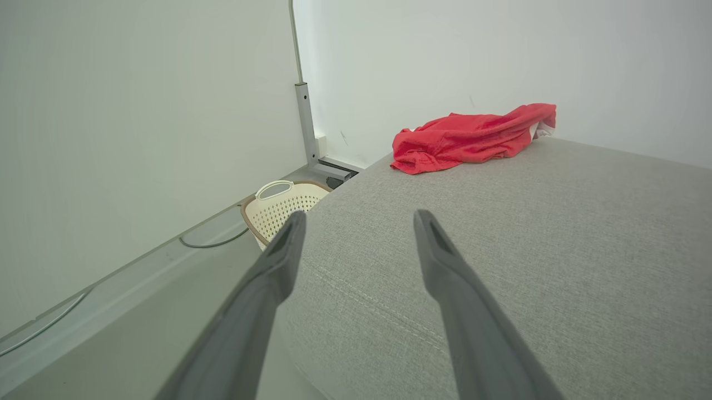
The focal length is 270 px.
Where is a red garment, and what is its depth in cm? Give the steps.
Position in the image: (458, 139)
Opposite edges: (394, 151), (554, 122)
Span in pixels = sqrt((554 - 394)^2 + (151 - 122)^2) = 163 px
Physical span: about 25.6 cm
Distance from the camera = focal length * physical span / span in pixels = 270 * 25.6 / 163 = 42.4 cm
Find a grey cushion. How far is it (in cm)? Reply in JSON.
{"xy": [577, 220], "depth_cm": 27.3}
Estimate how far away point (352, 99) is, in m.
0.900
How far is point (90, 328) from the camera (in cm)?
58.4
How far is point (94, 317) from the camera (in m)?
0.606
